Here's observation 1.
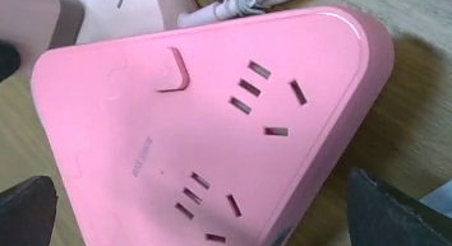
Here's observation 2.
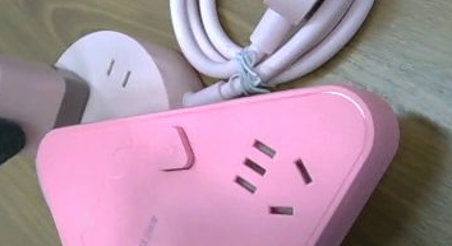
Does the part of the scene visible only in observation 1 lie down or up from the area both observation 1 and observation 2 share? down
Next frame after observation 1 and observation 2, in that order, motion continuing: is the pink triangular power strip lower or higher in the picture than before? lower
